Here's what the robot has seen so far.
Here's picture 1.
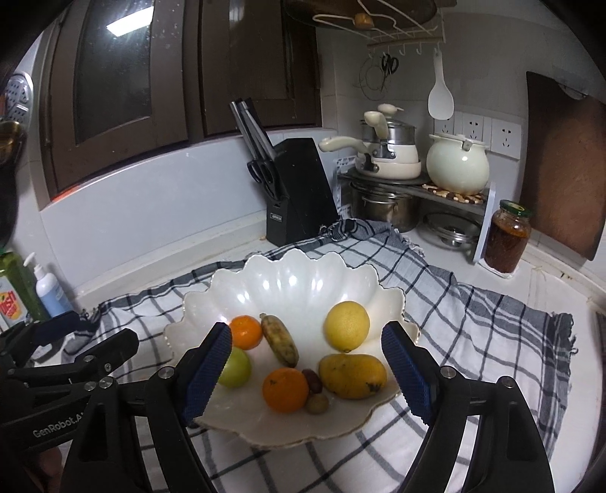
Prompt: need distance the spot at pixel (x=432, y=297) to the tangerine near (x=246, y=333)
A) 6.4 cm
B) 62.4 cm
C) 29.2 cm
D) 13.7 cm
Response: C

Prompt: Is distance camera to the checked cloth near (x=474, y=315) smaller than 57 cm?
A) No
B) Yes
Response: B

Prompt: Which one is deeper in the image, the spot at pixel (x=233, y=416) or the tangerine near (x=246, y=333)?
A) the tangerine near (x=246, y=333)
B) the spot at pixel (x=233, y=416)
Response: A

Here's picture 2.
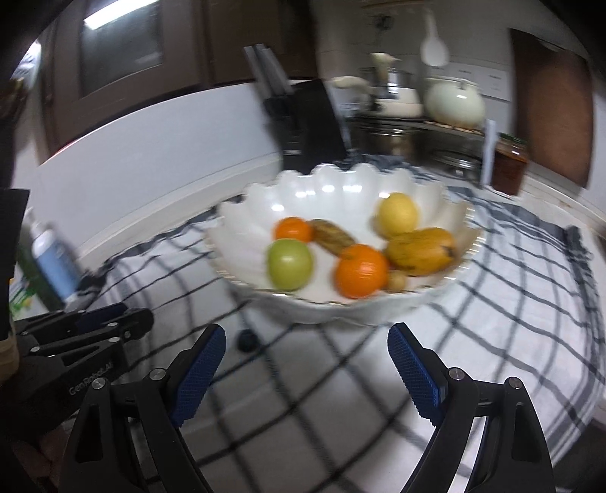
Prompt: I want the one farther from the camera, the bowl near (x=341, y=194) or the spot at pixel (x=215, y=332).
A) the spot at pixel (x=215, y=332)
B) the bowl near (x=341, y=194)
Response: B

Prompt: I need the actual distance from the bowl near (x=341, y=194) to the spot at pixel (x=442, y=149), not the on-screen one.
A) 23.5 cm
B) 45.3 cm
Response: B

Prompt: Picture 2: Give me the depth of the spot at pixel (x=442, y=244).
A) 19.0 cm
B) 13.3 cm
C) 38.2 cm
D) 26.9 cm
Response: A

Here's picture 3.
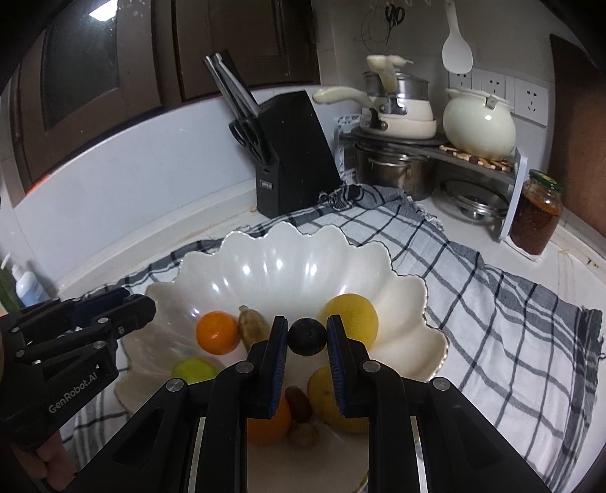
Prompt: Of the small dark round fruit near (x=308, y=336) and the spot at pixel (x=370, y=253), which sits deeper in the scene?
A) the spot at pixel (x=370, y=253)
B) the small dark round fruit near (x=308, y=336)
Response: A

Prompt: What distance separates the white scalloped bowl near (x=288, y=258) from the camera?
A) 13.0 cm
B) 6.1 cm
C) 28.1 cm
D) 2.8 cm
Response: C

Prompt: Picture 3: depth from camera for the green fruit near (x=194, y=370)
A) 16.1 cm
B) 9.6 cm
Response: A

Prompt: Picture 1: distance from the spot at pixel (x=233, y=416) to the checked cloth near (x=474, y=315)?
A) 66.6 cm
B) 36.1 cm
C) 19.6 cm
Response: B

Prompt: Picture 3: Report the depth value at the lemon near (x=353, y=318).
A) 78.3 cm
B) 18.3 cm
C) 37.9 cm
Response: B

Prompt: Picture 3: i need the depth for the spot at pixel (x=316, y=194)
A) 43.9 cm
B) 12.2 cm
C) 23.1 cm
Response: A

